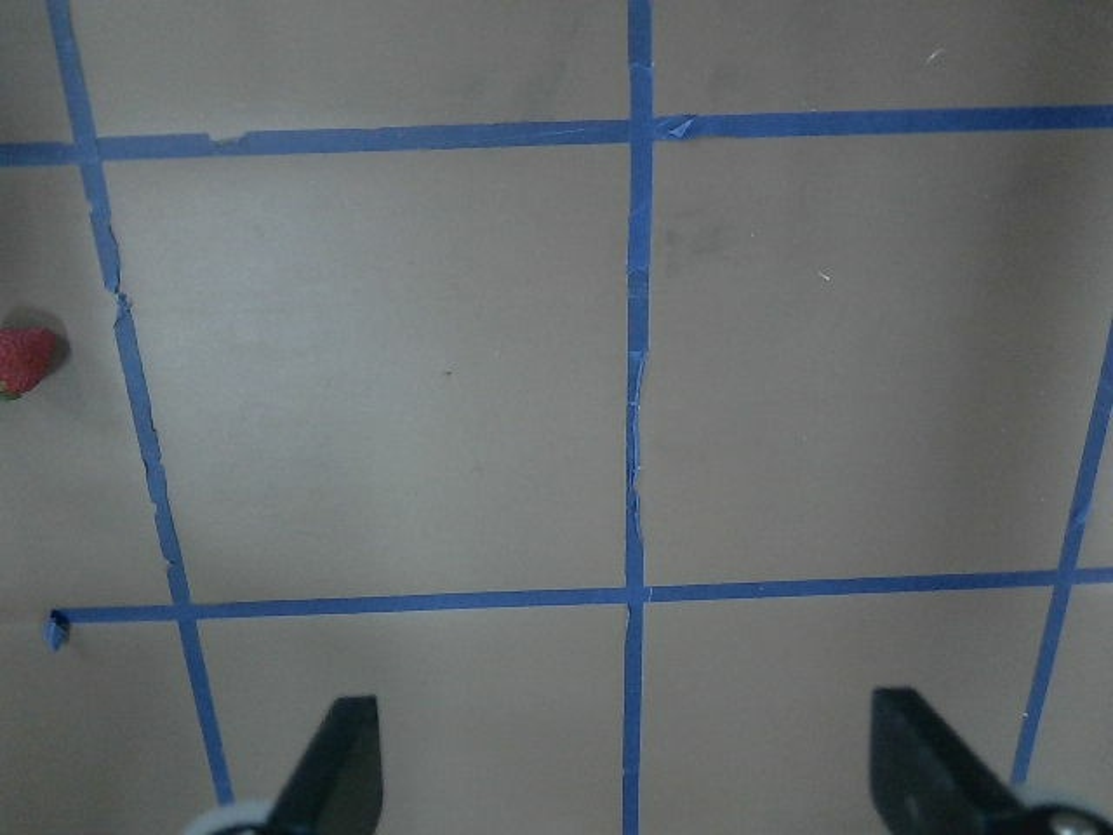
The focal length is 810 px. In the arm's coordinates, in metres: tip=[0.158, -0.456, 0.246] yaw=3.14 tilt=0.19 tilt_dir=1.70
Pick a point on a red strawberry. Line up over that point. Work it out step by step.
Red strawberry: pixel (25, 347)
Spot straight below the gripper: (573, 393)
Error right in the picture ≈ -0.247 m
Error up in the picture ≈ 0.037 m
Picture right, in the arm's axes = (cos(yaw), sin(yaw)) = (cos(3.14), sin(3.14)) = (-1.000, 0.002)
Picture up, in the arm's axes = (-sin(yaw), cos(yaw)) = (-0.002, -1.000)
Move = error right × picture right + error up × picture up = -0.247 × (-1.000, 0.002) + 0.037 × (-0.002, -1.000) = (0.247, -0.037) m
New position = tip + move = (0.158, -0.456) + (0.247, -0.037) = (0.405, -0.493) m
Length of the move = √(0.247² + (-0.037)²) = 0.250 m
Lined up already (within 0.02 m)? 0.250 ≥ 0.02, so no
